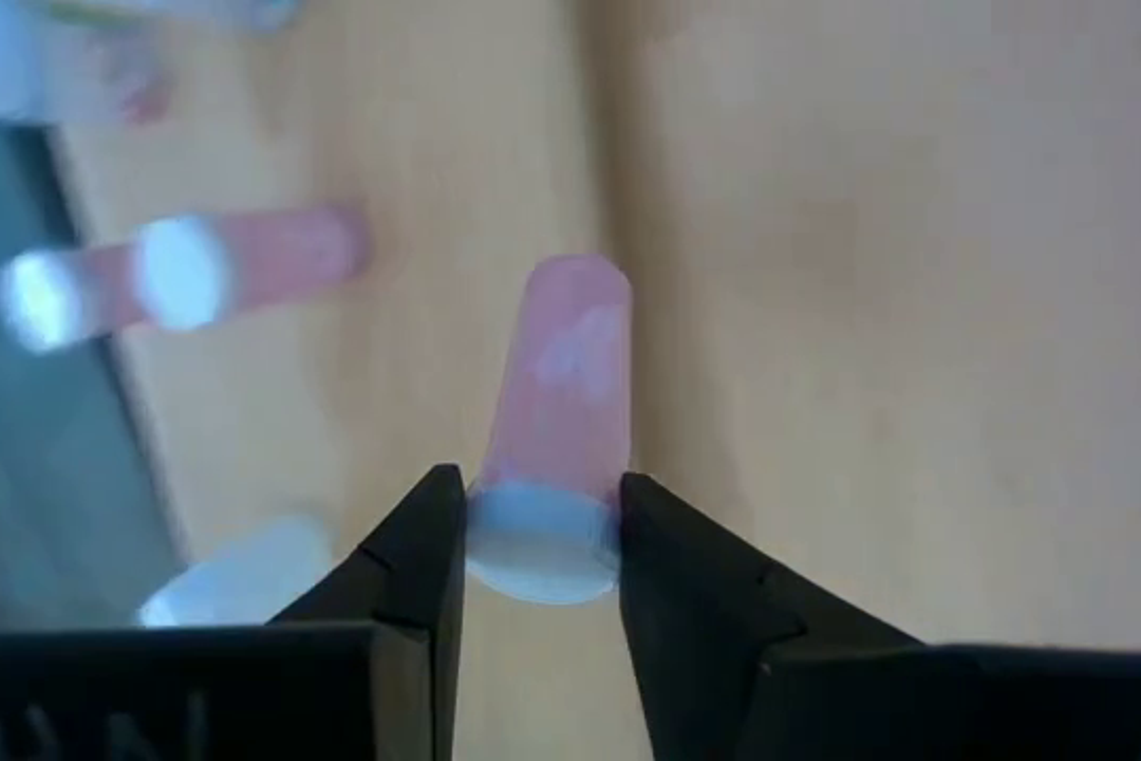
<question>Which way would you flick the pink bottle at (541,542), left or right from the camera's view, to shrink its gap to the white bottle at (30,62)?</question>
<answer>Left</answer>
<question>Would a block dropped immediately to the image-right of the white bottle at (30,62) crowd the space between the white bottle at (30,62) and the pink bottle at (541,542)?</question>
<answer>Yes</answer>
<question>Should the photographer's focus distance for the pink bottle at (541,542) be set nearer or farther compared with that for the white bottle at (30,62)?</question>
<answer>Nearer</answer>
